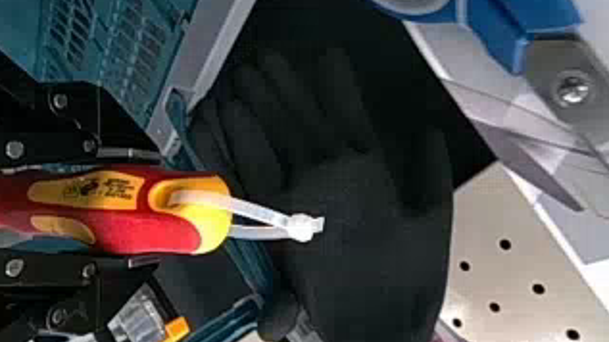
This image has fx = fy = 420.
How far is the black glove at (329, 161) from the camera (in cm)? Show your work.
True size ≈ 17.9 cm
Opposite edges: (259, 56), (437, 320)
Apparent size = √((437 − 259)² + (320 − 56)²) = 318 px
Depth = focal length × true size ÷ apparent size = 420 × 17.9 ÷ 318 = 23.6 cm
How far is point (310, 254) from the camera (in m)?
0.229
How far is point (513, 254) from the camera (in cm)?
23.0
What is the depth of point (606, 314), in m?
0.208
